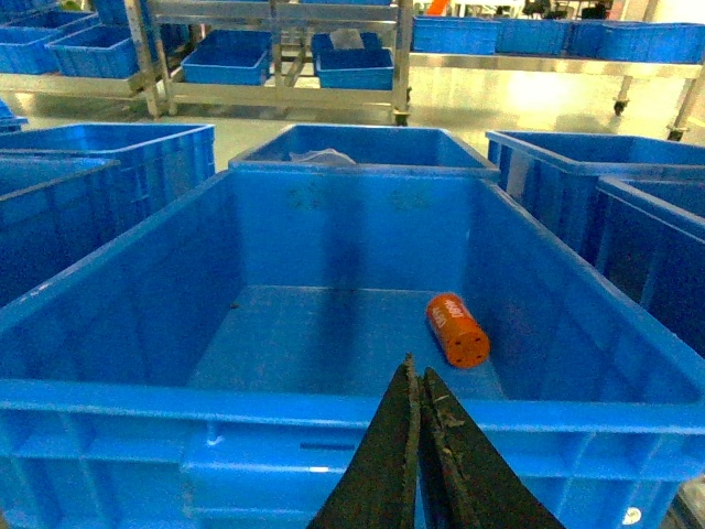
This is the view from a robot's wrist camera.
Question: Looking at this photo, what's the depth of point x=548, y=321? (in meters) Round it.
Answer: The camera is 0.32 meters from point x=548, y=321.

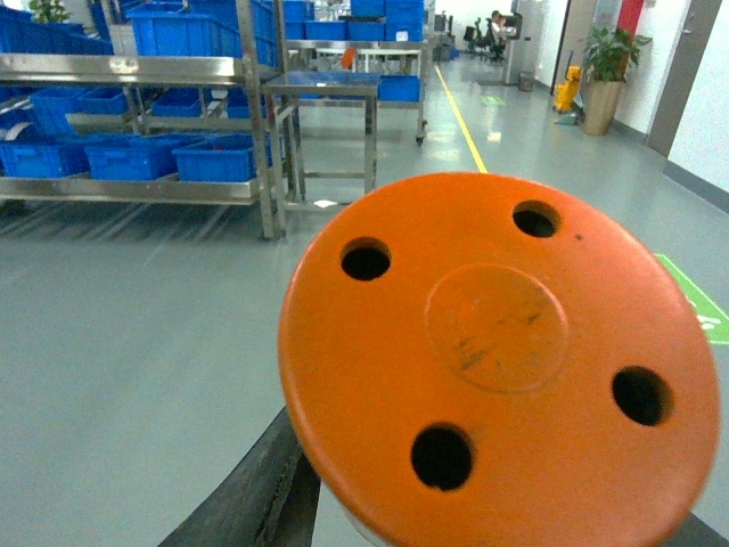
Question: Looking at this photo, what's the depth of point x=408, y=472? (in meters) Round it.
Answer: The camera is 0.07 meters from point x=408, y=472.

